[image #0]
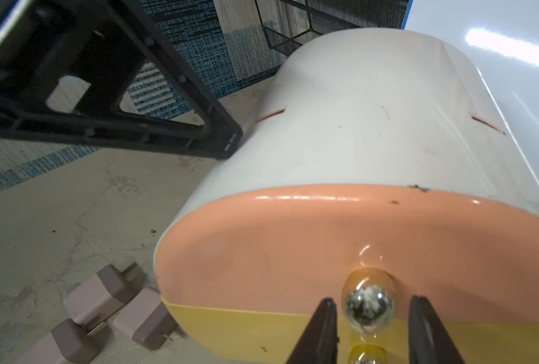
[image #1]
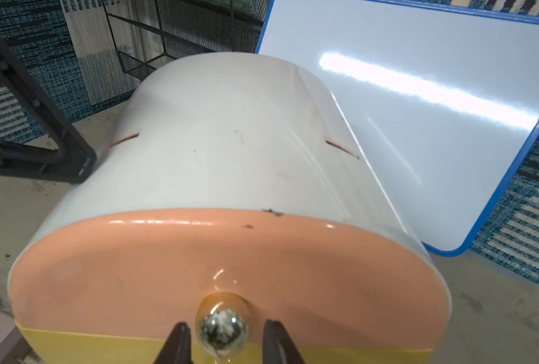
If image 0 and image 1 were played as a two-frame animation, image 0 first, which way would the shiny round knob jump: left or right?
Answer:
left
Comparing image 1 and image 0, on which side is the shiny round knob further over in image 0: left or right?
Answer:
right
